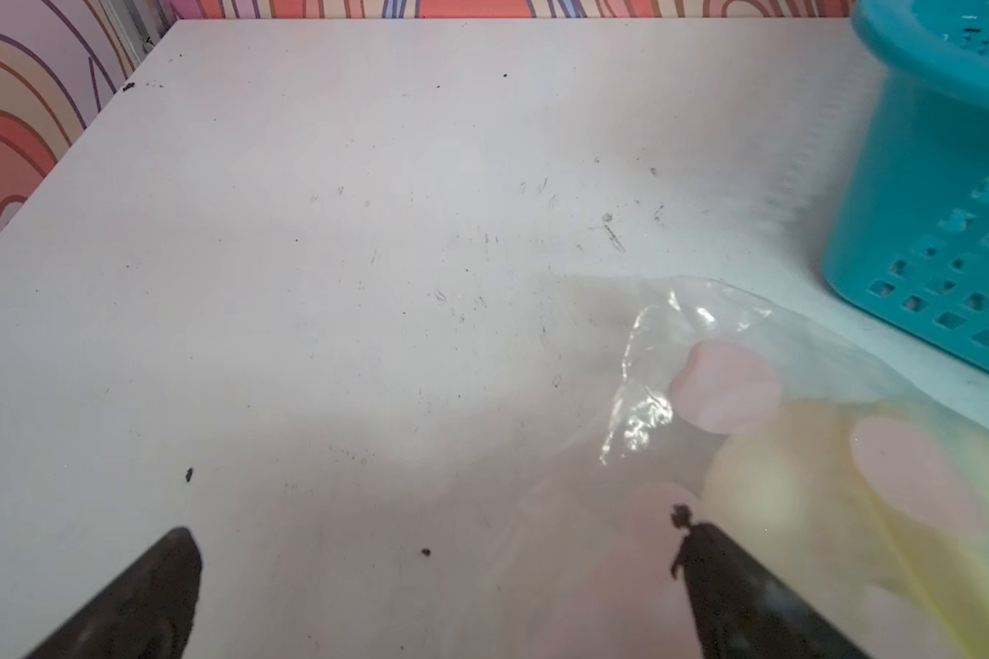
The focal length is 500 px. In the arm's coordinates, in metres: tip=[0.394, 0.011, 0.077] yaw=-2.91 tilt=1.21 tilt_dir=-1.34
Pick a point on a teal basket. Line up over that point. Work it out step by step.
Teal basket: pixel (987, 248)
Spot straight below the gripper: (444, 628)
Gap right in the image ≈ 0.168 m
Gap up in the image ≈ 0.080 m
Image right, in the arm's axes = (cos(yaw), sin(yaw)) = (cos(-2.91), sin(-2.91)) = (-0.973, -0.230)
Image up, in the arm's axes = (-sin(yaw), cos(yaw)) = (0.230, -0.973)
Move = gap right × image right + gap up × image up = 0.168 × (-0.973, -0.230) + 0.080 × (0.230, -0.973) = (-0.145, -0.116) m
Target = tip + move = (0.394, 0.011) + (-0.145, -0.116) = (0.249, -0.105) m
Length of the move = √((-0.145)² + (-0.116)²) = 0.186 m
Lined up before moving (within 0.02 m)? 0.186 ≥ 0.02, so no
